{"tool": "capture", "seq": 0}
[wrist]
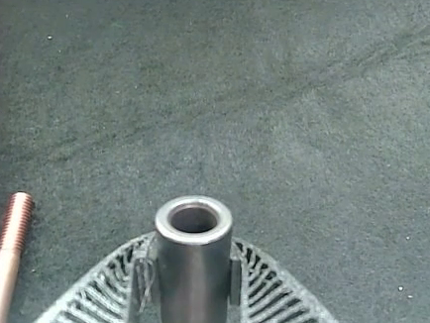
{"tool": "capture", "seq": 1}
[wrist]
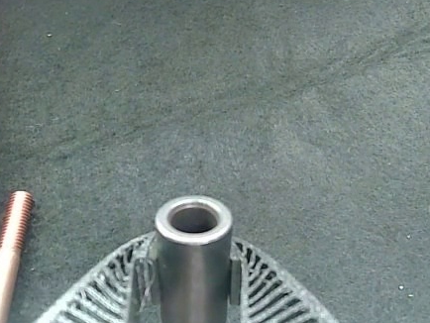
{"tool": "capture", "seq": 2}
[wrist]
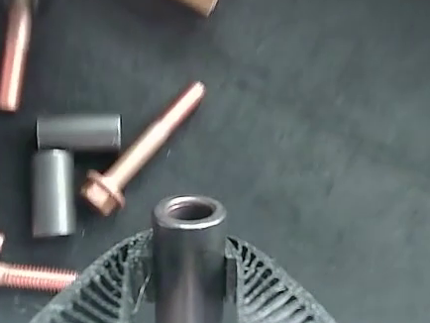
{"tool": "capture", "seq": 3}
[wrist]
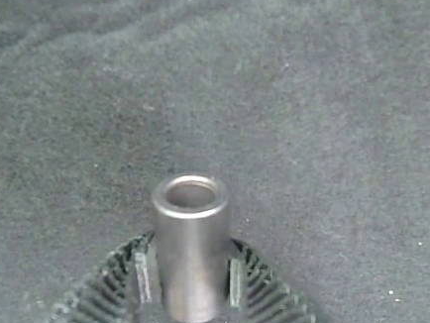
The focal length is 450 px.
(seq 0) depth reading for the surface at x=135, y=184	8.2 inches
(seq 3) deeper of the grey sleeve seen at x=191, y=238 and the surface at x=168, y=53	the surface at x=168, y=53
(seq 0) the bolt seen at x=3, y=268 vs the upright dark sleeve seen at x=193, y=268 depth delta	2.9 inches
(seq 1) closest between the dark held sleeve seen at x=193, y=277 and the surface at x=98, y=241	the dark held sleeve seen at x=193, y=277
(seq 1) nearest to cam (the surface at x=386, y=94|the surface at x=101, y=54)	the surface at x=386, y=94
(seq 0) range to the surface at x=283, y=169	7.9 inches
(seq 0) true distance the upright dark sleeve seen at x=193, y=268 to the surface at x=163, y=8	7.5 inches
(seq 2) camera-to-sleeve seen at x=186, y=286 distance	4.5 inches
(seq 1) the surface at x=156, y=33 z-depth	9.8 inches
